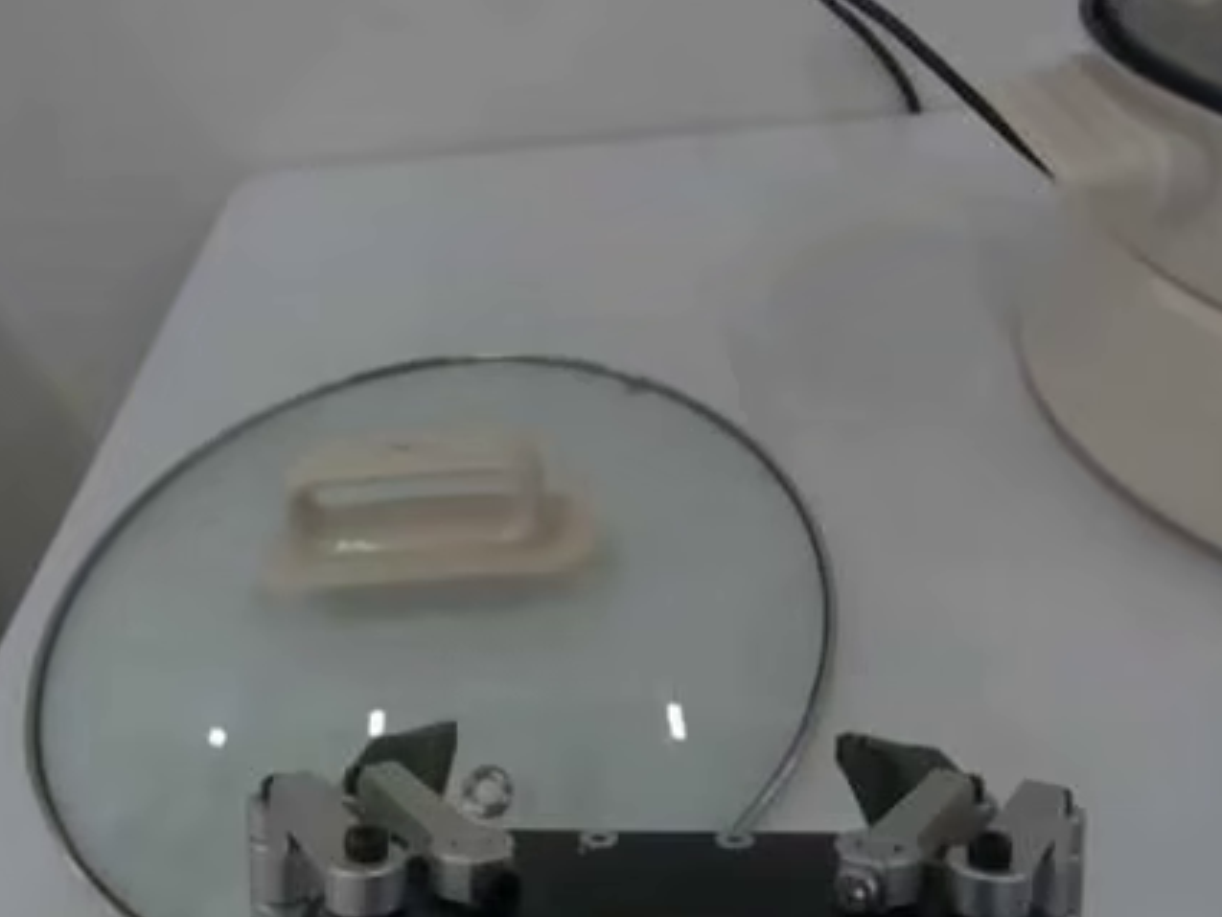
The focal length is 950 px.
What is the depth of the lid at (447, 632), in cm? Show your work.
Real size ≈ 28.3 cm
Endpoints: (31, 758), (810, 523)
Size in the image = √((810 - 31)² + (758 - 523)²) = 814 px
Depth = focal length × real size / size in the image = 950 × 28.3 / 814 = 33.0 cm
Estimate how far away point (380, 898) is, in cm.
14.4
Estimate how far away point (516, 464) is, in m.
0.310
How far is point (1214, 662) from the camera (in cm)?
31.1
